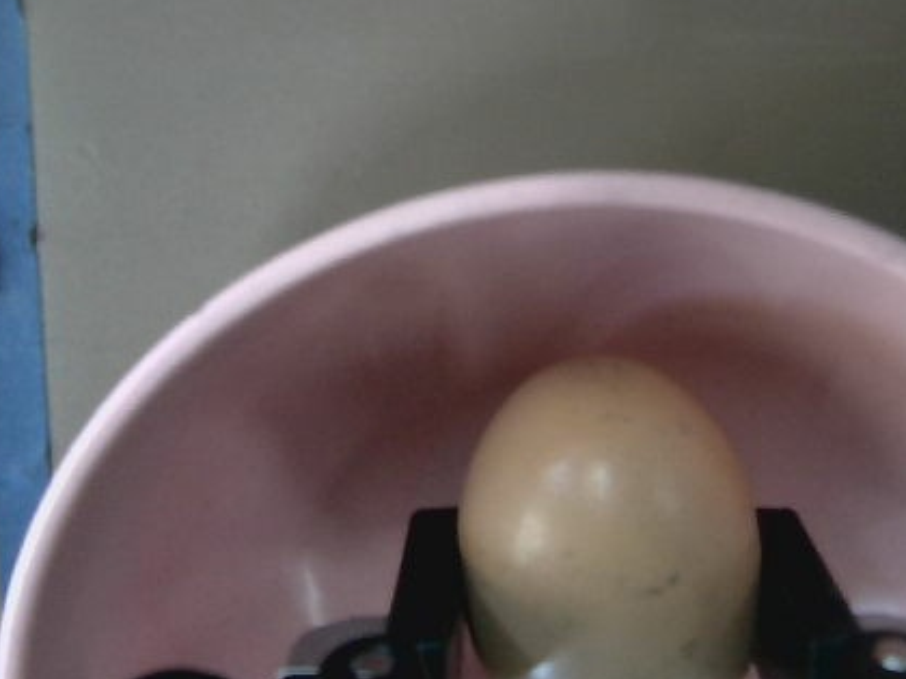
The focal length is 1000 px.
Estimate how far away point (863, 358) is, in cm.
12.8
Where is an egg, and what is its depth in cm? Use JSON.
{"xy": [609, 539], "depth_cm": 11.4}
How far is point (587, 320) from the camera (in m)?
0.14
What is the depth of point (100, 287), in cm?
15.7
